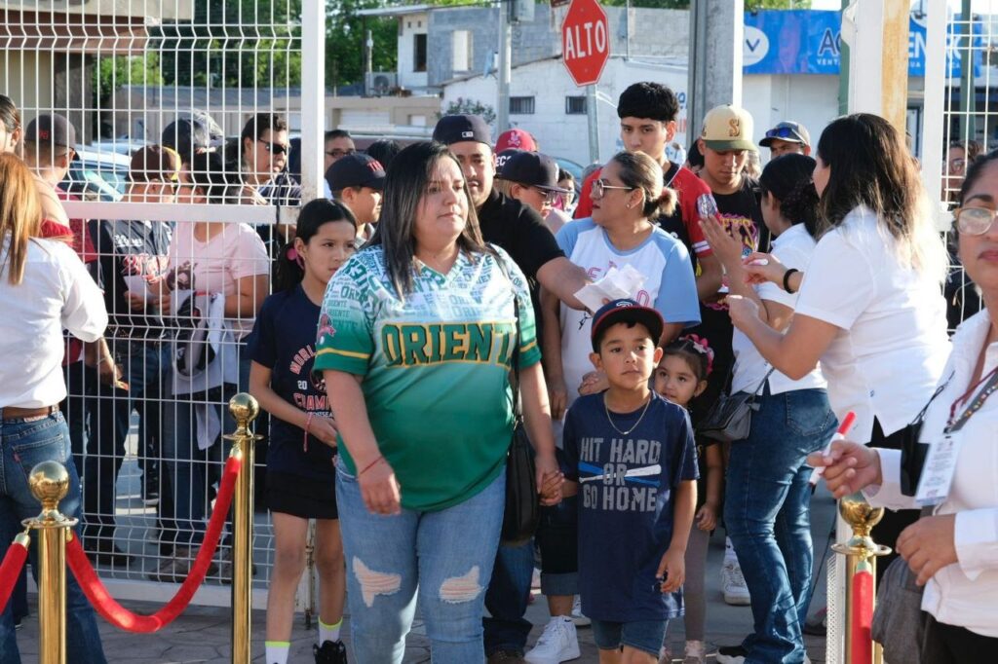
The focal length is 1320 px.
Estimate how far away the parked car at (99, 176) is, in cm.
611.3
